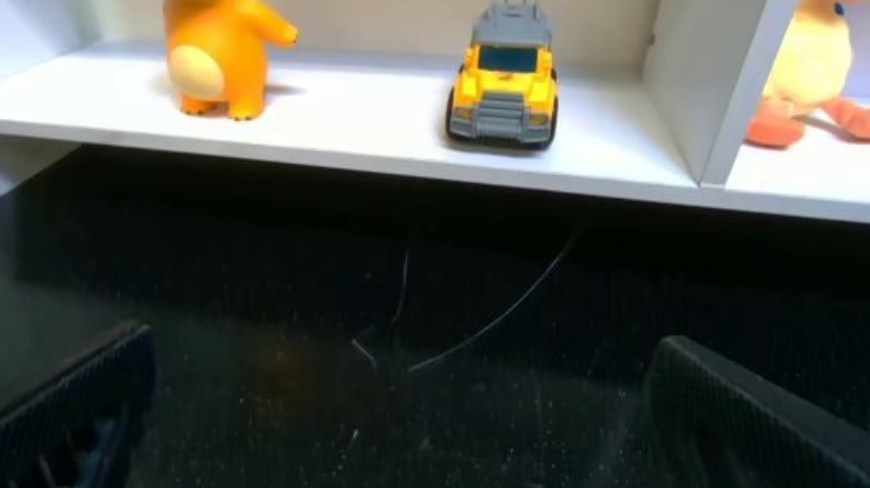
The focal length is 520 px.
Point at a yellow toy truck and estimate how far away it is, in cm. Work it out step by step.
Position in the image: (504, 104)
Edge pixels: (461, 68), (555, 77)
Apparent span = sqrt((555 - 461)^2 + (77 - 68)^2) = 94 px
Physical span: about 5.2 cm
Depth = focal length * physical span / apparent span = 520 * 5.2 / 94 = 28.8 cm
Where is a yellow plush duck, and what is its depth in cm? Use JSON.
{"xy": [811, 65], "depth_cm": 29.6}
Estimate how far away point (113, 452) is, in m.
0.09
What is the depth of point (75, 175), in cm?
48.3
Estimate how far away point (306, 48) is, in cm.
49.1
